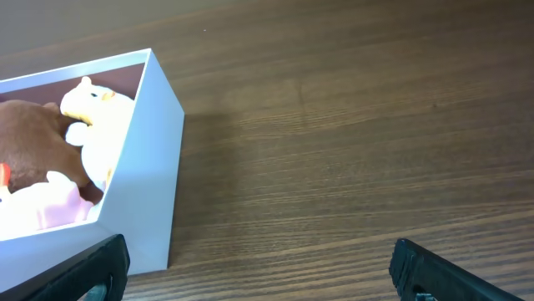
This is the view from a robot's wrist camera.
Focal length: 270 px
- the brown plush at pixel 36,151 left or right of hand: Left.
- the brown plush at pixel 36,151 ahead of fingertips along the tool axis: 14.4 centimeters.
